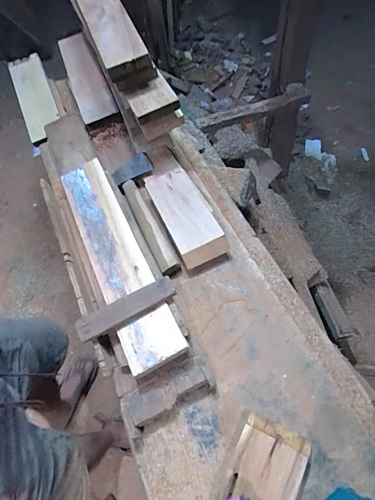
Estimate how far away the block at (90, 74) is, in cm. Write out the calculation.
Edges: (69, 36), (102, 119)
Physical size ≈ 28.5 cm
Size in the image = √((102 - 69)² + (119 - 36)²) = 89 px
Focal length ≈ 330 px
Distance = focal length × physical size / size in the image = 330 × 28.5 / 89 = 105.7 cm
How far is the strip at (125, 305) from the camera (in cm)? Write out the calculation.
Edges: (77, 335), (174, 287)
Physical size ≈ 19.8 cm
Size in the image = √((174 - 77)² + (335 - 287)²) = 108 px
Distance = focal length × physical size / size in the image = 330 × 19.8 / 108 = 60.5 cm
